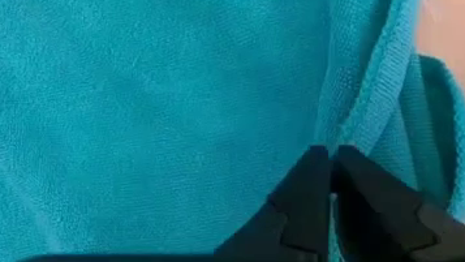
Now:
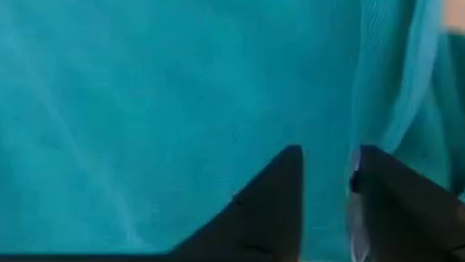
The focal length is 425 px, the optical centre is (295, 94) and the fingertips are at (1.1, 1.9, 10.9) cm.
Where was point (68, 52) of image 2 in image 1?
[3, 56]
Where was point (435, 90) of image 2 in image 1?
[404, 108]
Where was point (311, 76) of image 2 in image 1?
[273, 85]
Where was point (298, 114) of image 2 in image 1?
[256, 124]
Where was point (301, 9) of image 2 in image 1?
[266, 18]
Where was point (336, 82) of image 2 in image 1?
[298, 96]
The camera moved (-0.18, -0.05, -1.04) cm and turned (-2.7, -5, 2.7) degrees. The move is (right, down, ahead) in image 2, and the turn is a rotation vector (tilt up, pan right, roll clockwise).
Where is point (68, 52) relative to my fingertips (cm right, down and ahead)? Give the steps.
Match in image 1: (3, 56)
Lens distortion: small, but the shift is too small to rely on once the turn is undone
Depth by eye: about 18.9 cm
Right of the camera = (x - centre x) * depth / focal length = (68 - 295) * 18.9 / 425 = -10.1 cm
Down from the camera = (y - centre y) * depth / focal length = (52 - 94) * 18.9 / 425 = -1.9 cm
Offset = (right, down, depth) - fingertips = (-10.1, -1.9, 18.9) - (1.1, 1.9, 10.9) = (-11.2, -3.8, 8.0) cm
Between the fingers? no
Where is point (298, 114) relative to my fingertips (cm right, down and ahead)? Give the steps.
Match in image 1: (256, 124)
Lens distortion: small
Without the rotation = (256, 124) rotated by (2.7, 5, -2.7) degrees = (294, 105)
Disparity in y = 105 - 114 = -9 px, too small to triangulate
Depth by eye: about 15.5 cm
Right of the camera = (x - centre x) * depth / focal length = (298 - 295) * 15.5 / 425 = 0.1 cm
Down from the camera = (y - centre y) * depth / focal length = (114 - 94) * 15.5 / 425 = 0.7 cm
Offset = (right, down, depth) - fingertips = (0.1, 0.7, 15.5) - (1.1, 1.9, 10.9) = (-1.0, -1.2, 4.6) cm
Between the fingers? no
